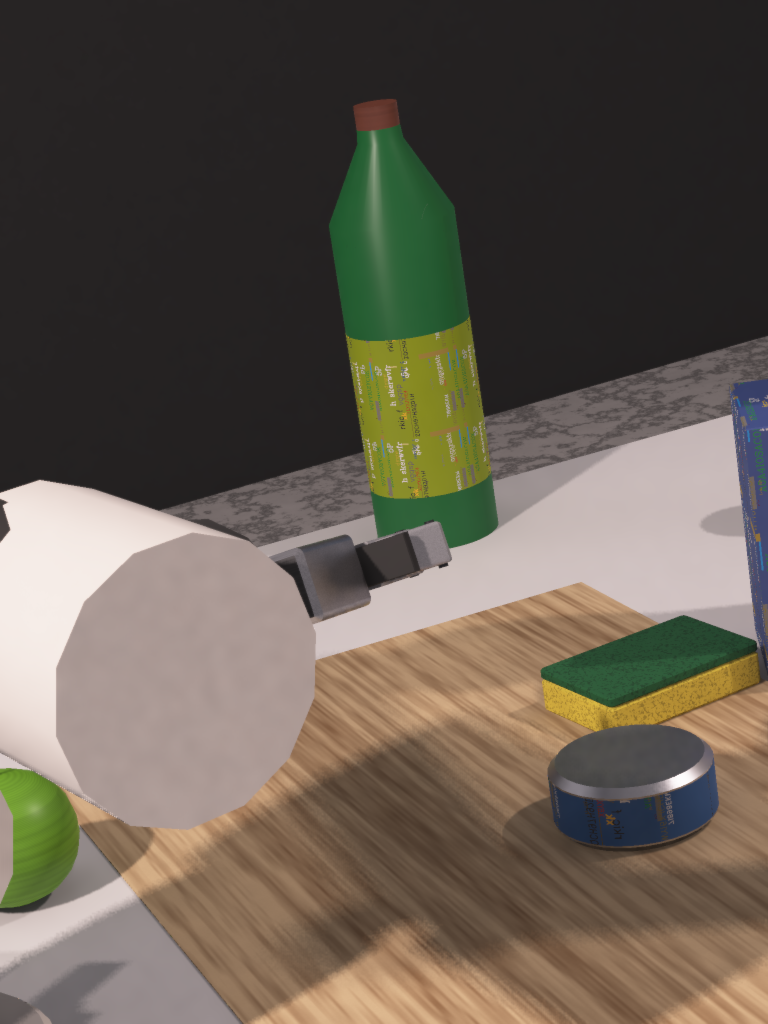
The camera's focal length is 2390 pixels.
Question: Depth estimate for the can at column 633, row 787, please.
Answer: 3.9 ft

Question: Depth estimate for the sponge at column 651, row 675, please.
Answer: 4.4 ft

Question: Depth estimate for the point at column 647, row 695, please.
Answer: 4.4 ft

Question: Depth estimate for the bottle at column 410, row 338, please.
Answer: 5.4 ft

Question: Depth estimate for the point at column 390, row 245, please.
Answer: 5.3 ft

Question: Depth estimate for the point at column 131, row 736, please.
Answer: 2.8 ft

